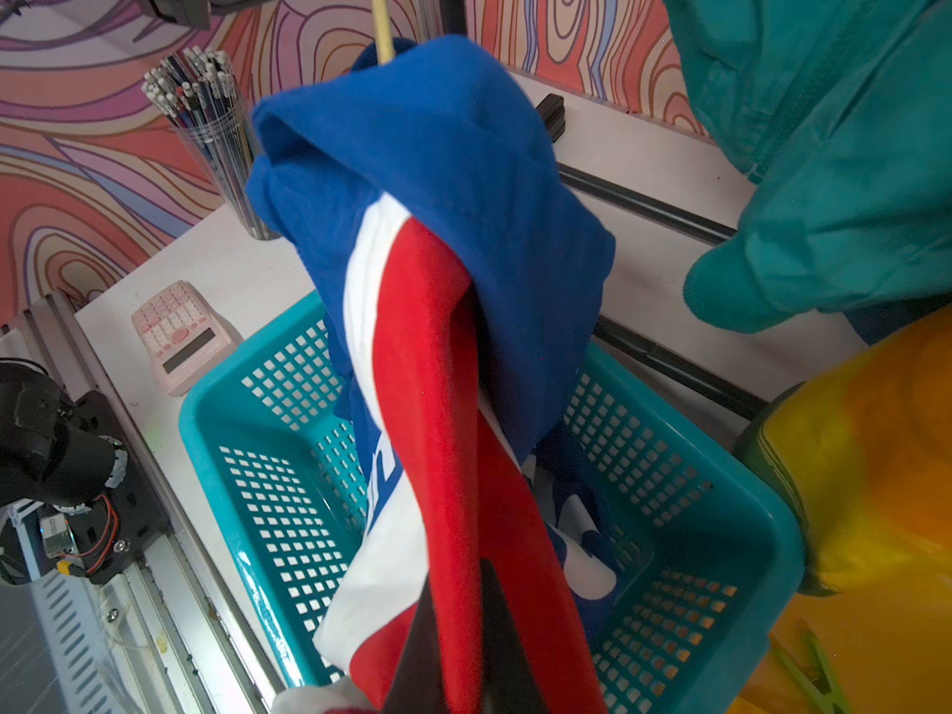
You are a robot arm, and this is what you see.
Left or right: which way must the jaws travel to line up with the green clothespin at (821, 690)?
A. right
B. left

A. right

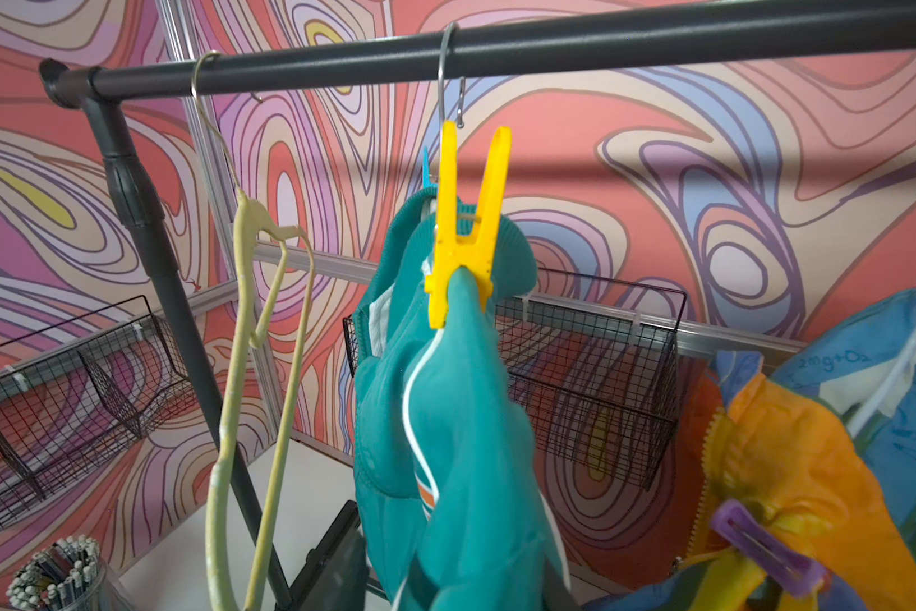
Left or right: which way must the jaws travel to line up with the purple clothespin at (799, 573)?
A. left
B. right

B. right

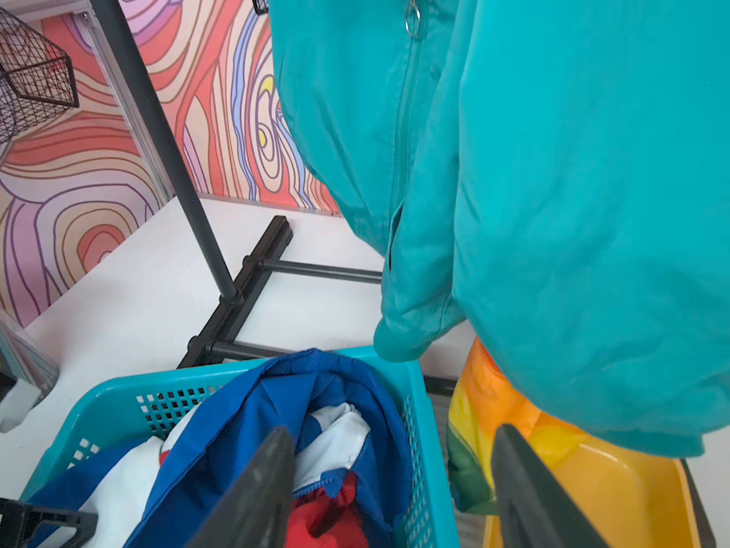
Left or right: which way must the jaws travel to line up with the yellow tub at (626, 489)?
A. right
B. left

A. right

